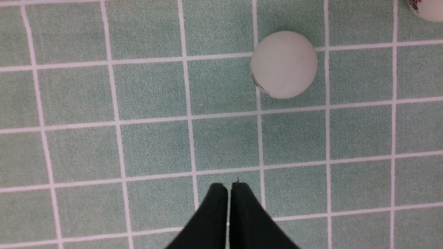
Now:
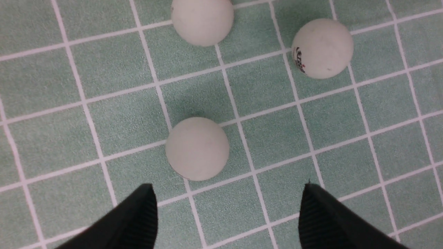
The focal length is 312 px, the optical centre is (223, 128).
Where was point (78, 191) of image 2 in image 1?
[157, 83]
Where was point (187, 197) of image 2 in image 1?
[255, 115]
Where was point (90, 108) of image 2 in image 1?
[184, 2]
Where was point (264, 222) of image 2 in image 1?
[324, 158]
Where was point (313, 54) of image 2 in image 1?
out of view
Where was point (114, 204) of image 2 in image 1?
[187, 104]
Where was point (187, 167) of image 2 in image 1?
[271, 81]
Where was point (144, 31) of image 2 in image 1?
out of view
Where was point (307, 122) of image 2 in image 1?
[398, 68]
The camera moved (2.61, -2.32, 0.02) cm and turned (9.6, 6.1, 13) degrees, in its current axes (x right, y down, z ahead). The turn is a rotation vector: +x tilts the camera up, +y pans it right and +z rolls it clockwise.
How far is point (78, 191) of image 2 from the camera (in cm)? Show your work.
In image 1: (157, 83)
Lens distortion: small
Corrected for the turn = (157, 83) rotated by (-9.6, -6.1, -13) degrees = (119, 155)
Disparity in x = 119 - 78 = 41 px
Pixels from centre = 119 - 223 = -104 px
Depth = (focal length · move right - pixels from centre · move ahead) / disparity = (312 · 2.61 - (-104) · 0.02) / 41 = (814.32 - (-2.08)) / 41 = 816.4 / 41 = 19.9 cm
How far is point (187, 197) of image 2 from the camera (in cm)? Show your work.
In image 1: (255, 115)
Lens distortion: small
Corrected for the turn = (255, 115) rotated by (-9.6, -6.1, -13) degrees = (224, 164)
Disparity in x = 224 - 187 = 37 px
Pixels from centre = 224 - 223 = 1 px
Depth = (focal length · move right - pixels from centre · move ahead) / disparity = (312 · 2.61 - 1 · 0.02) / 37 = (814.32 - 0.02) / 37 = 814.3 / 37 = 22.0 cm
